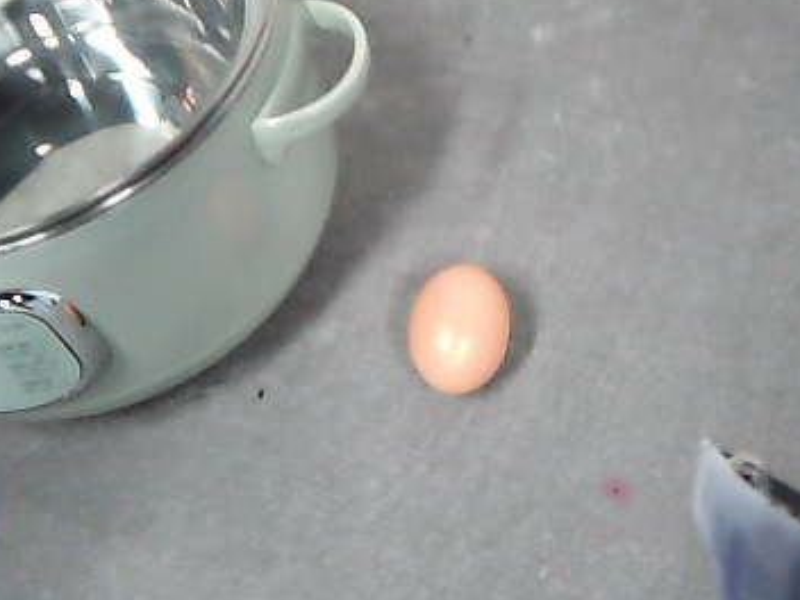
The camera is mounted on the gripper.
How wide does the egg measure in cm?
4.4 cm.
Which has more distance from the camera: the pot or the egg?
The egg.
